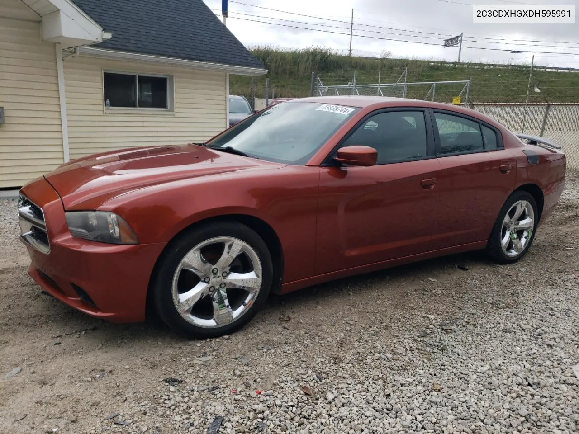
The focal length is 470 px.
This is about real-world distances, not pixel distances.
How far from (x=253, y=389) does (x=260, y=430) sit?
12.5 inches

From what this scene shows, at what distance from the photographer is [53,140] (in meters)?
8.23

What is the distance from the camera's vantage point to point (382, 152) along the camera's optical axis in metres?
3.71

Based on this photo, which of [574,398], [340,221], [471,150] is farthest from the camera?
[471,150]

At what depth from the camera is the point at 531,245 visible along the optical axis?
544 centimetres

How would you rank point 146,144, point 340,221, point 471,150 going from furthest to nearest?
point 146,144, point 471,150, point 340,221

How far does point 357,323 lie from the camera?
333cm

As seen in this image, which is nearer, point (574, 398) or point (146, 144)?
point (574, 398)

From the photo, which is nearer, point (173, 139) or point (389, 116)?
point (389, 116)

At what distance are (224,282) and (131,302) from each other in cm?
56

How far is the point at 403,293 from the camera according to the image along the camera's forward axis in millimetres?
3887

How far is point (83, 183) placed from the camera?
2941mm

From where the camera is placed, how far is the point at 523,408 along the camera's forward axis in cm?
245

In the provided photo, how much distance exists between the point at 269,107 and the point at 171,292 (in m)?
2.23

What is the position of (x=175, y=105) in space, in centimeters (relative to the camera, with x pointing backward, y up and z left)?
(-1032, 246, 251)

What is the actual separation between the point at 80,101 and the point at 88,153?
102cm

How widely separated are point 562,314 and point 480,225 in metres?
1.07

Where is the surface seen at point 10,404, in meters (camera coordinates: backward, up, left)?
(-2.33, -0.93, 1.38)

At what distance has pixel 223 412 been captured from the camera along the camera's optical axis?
2332 mm

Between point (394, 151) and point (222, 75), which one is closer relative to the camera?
point (394, 151)

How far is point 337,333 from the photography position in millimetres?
3158

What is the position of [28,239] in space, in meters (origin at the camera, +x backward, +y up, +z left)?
(-3.02, -0.15, 1.68)

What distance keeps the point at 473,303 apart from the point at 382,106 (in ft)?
5.71
